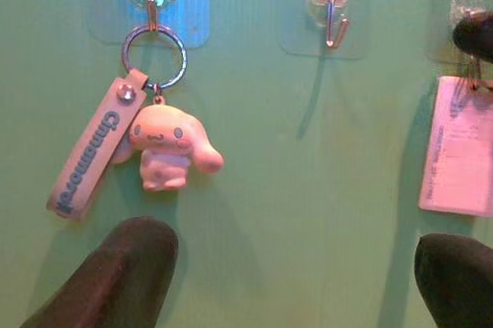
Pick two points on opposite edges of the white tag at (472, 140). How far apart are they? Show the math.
True size ≈ 7.5 cm
Opposite edges: (462, 213), (480, 90)
Size in the image = √((480 - 462)² + (213 - 90)²) = 124 px
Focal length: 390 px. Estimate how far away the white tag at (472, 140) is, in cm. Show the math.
Depth = focal length · true size / size in the image = 390 · 7.5 / 124 = 23.6 cm
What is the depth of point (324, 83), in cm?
20.5
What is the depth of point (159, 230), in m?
0.092
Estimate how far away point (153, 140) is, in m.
0.164
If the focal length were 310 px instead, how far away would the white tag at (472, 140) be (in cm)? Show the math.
Depth = focal length · true size / size in the image = 310 · 7.5 / 124 = 18.8 cm
